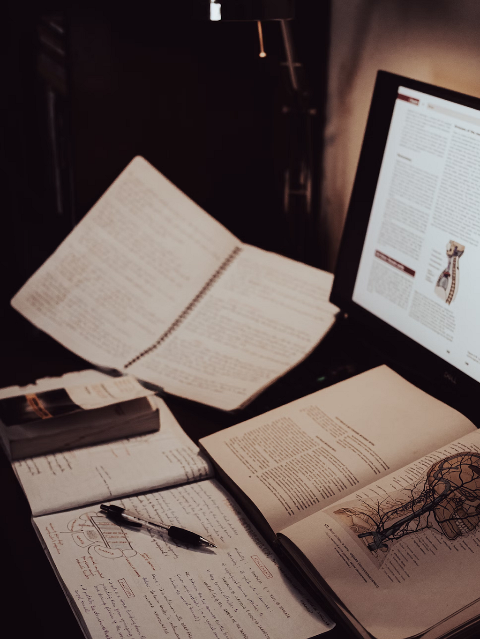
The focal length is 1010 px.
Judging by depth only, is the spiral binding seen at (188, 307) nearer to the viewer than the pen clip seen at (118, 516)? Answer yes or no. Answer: no
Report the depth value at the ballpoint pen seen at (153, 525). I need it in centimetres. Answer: about 105.3 centimetres
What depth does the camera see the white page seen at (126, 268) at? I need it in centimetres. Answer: about 145.5 centimetres
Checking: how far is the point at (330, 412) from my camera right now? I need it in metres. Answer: about 1.172 metres
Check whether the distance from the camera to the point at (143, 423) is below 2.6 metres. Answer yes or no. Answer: yes
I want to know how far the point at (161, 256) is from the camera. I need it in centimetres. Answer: about 146.5 centimetres
